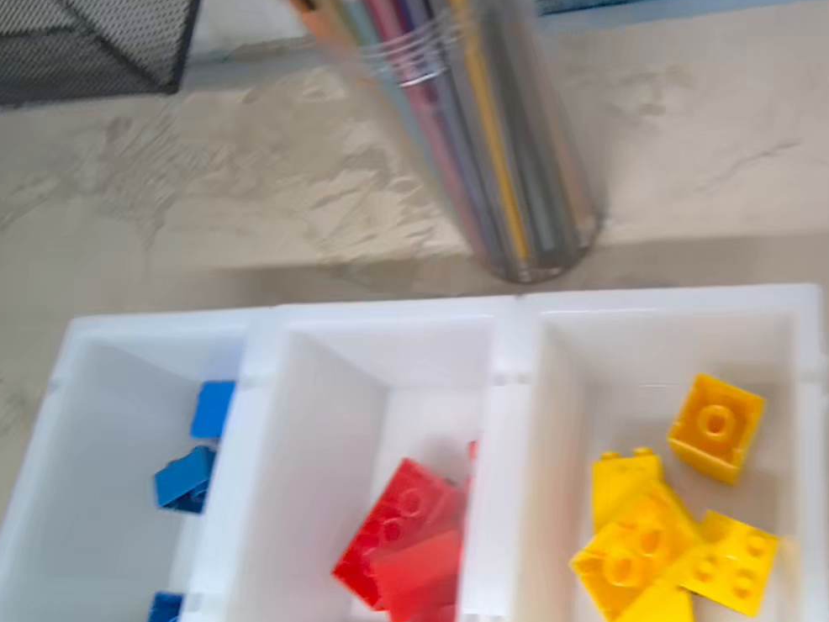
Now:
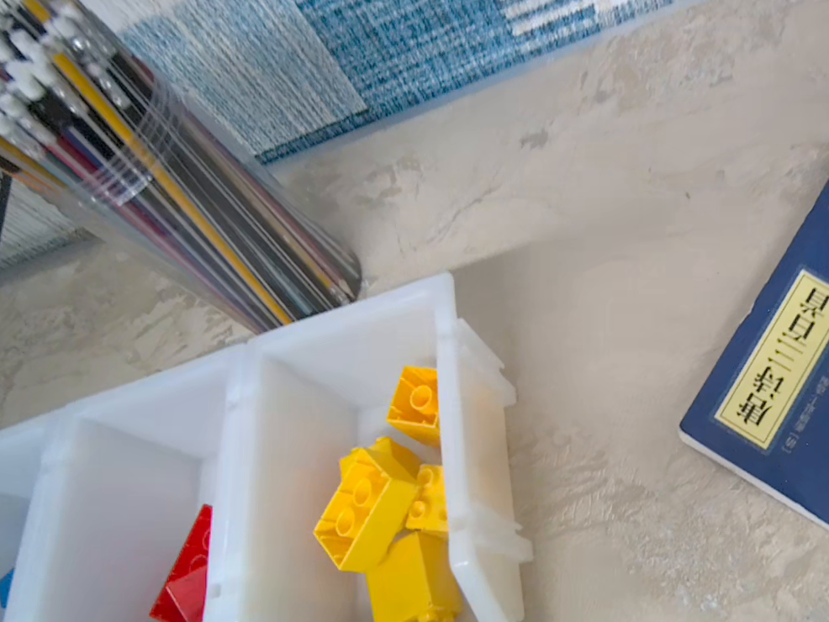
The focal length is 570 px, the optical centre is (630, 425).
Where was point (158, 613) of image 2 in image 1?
[341, 574]
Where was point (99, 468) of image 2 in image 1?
[303, 393]
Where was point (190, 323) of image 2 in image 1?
[381, 208]
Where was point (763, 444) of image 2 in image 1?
out of view
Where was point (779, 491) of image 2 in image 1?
out of view
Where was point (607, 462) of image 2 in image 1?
out of view
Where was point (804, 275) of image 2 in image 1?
out of view
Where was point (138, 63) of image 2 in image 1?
out of view
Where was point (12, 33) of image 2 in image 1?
out of view
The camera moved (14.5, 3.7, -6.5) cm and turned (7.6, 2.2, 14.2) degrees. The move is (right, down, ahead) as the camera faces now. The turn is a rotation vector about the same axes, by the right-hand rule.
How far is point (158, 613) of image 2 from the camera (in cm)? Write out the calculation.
In image 1: (341, 574)
Lens distortion: small, but non-square pixels can throw off triangulation
Depth by eye ≈ 32.6 cm
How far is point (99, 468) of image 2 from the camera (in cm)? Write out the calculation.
In image 1: (303, 393)
Lens distortion: small
Without the rotation = (303, 393) rotated by (-7.6, -2.2, -14.2) degrees = (281, 555)
Parallax in x = 281 - 99 = 182 px
Pixels from centre = 281 - 630 = -349 px
Depth = (focal length * move right - pixels from centre * move ahead) / parallax = (570 * 14.5 - (-349) * (-6.5)) / 182 = (8265 - 2268.5) / 182 = 5996.5 / 182 = 32.9 cm
